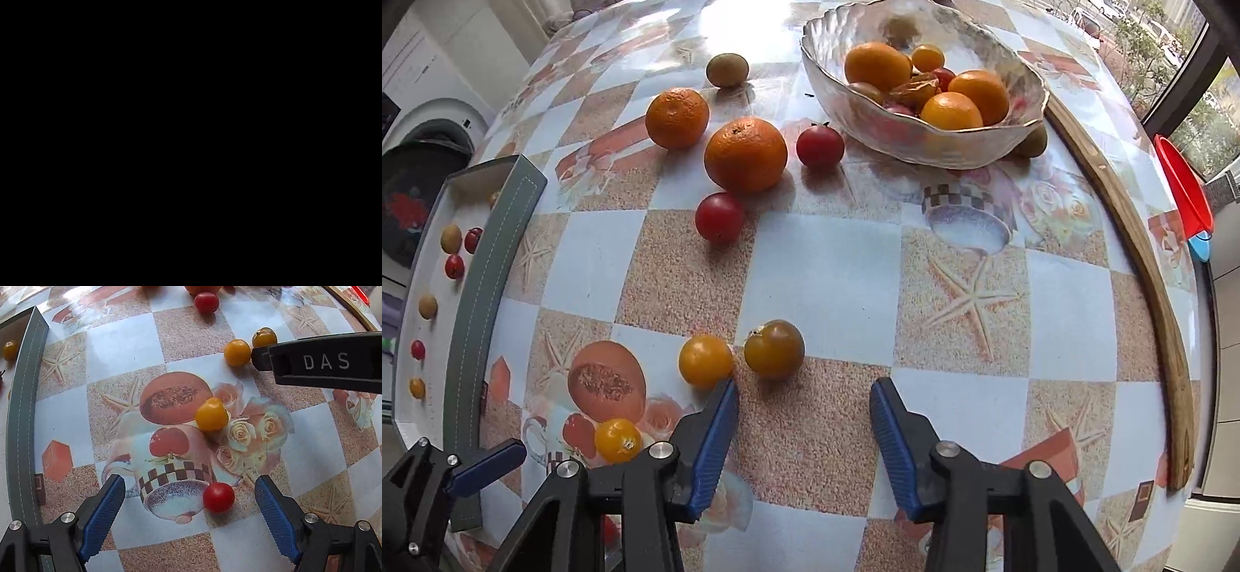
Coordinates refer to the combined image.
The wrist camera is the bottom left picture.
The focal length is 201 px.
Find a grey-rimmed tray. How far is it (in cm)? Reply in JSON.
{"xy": [22, 409], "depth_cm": 11.5}
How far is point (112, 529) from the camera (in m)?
0.116
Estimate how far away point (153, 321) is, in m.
0.165
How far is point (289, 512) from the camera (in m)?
0.076
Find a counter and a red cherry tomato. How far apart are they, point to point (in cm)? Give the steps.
Counter: pixel (123, 350), depth ~ 15.4 cm
Red cherry tomato: pixel (218, 497), depth ~ 11.1 cm
Difference in the image plane ~ 12.7 cm
Depth difference = 15.4 - 11.1 = 4.3 cm
Straight-line distance = sqrt(difference in the image plane**2 + depth difference**2) = sqrt(12.7**2 + 4.3**2) = 13.4 cm
